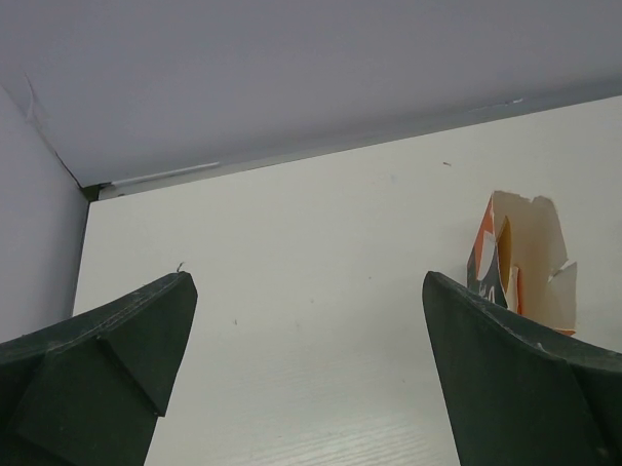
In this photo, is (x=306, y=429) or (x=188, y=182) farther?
(x=188, y=182)

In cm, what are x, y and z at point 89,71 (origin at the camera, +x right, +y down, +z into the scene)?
(-27.0, -19.7, 49.1)

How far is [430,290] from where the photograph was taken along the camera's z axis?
5.35 inches

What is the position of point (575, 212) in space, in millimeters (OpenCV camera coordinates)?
(348, -26, 515)

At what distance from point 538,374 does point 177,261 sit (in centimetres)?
50.5

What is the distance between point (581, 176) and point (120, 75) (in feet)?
2.072

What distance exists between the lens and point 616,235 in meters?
0.489

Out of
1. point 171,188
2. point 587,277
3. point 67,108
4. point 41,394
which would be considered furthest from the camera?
point 171,188

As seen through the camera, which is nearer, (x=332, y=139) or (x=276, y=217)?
(x=276, y=217)

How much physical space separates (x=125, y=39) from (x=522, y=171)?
21.58 inches

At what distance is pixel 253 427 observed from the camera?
0.398 meters

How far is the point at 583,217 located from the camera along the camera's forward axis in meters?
0.511

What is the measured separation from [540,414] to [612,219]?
56.3cm

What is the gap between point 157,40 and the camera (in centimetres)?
47.8

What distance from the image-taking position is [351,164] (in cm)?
60.3

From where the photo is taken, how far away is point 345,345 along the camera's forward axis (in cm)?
43.9

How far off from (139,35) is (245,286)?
1.055ft

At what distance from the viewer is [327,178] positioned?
0.591m

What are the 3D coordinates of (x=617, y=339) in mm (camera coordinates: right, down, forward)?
(326, 113, 415)

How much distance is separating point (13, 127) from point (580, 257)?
709 mm

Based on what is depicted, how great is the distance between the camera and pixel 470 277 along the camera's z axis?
0.444 m

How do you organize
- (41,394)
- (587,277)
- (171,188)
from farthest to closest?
1. (171,188)
2. (587,277)
3. (41,394)

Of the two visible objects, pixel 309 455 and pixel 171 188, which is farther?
pixel 171 188
